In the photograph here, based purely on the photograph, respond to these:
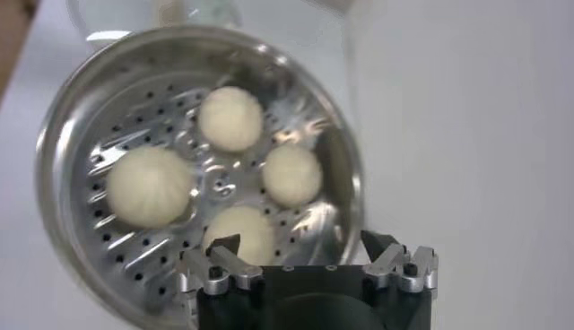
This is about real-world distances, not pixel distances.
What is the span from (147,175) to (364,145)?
47.5cm

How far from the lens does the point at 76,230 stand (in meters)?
0.246

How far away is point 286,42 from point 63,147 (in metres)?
0.529

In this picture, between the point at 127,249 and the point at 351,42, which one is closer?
the point at 127,249

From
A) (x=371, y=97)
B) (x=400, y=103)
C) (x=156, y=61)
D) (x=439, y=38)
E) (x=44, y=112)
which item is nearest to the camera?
(x=156, y=61)

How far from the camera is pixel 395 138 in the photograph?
1.823ft

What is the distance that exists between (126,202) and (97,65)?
117 millimetres

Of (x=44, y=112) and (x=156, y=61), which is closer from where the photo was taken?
(x=156, y=61)

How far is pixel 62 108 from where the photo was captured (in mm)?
223

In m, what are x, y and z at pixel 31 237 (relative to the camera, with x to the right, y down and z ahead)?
(-0.316, 0.082, 0.358)

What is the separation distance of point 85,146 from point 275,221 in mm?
209

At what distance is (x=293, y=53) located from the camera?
65.1cm

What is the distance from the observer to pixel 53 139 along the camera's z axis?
21.6 centimetres

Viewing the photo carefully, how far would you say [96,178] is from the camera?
10.85 inches

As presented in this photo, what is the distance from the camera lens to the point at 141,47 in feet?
0.898

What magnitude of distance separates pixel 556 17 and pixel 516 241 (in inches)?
10.82

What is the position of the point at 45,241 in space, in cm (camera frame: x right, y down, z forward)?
(-30.3, 8.8, 36.3)

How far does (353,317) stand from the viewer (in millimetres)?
124

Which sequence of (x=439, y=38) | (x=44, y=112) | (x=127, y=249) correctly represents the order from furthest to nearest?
(x=439, y=38)
(x=44, y=112)
(x=127, y=249)

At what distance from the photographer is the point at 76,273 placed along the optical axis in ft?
0.664

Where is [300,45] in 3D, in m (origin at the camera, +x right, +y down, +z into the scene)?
(0.024, -0.284, 0.669)

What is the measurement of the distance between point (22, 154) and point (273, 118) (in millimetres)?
331

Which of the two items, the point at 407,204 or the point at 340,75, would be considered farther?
the point at 340,75
